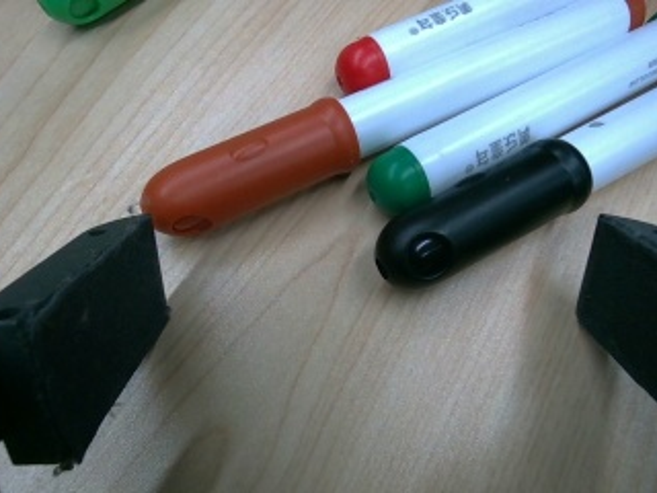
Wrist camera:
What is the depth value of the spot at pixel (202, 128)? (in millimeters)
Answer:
115 mm
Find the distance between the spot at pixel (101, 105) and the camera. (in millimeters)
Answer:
118 mm
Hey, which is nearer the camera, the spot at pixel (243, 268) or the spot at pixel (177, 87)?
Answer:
the spot at pixel (243, 268)
